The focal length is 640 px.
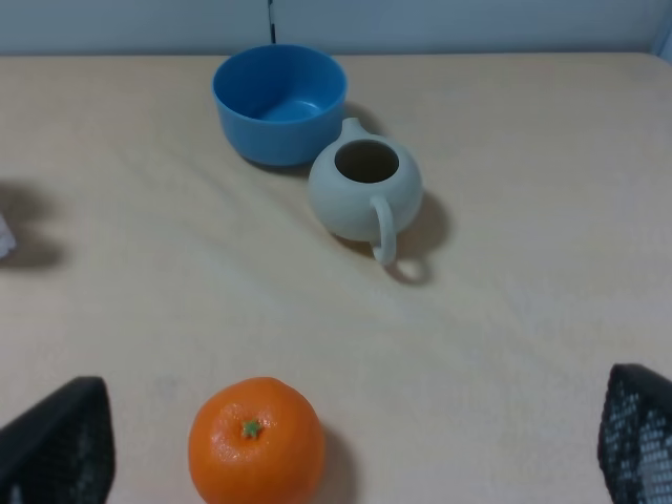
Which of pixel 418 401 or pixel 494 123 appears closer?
pixel 418 401

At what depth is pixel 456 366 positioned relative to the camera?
434 mm

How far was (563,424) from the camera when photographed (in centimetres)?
40.9

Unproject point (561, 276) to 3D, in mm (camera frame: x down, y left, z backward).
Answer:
(18, -169, -487)

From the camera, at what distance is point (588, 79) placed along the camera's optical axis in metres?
0.656

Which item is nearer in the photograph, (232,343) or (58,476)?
(58,476)

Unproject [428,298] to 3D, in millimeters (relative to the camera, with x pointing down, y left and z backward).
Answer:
(34, -67, -471)

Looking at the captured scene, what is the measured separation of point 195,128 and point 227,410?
0.323 meters

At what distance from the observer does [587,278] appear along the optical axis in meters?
0.487

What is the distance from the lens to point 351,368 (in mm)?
431

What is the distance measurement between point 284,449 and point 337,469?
67 millimetres

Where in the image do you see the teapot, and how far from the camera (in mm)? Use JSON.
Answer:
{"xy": [363, 188], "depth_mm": 457}

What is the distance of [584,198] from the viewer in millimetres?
543

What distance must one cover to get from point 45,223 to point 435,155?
0.330m

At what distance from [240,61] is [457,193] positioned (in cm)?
22.2

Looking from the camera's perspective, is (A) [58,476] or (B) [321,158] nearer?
(A) [58,476]

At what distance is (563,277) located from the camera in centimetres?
48.7

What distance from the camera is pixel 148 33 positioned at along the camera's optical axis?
0.658 meters
